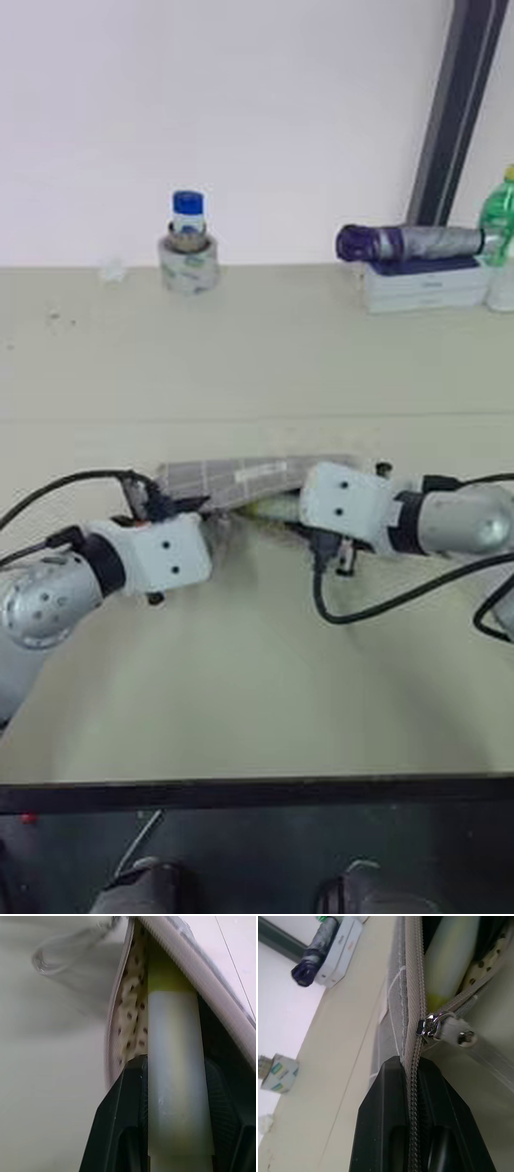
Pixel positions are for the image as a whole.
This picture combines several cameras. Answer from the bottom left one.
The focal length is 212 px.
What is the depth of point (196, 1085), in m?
0.07
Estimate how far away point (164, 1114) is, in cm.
6.8
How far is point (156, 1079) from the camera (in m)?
0.07
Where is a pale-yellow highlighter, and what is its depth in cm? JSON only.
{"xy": [175, 1097], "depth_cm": 7.0}
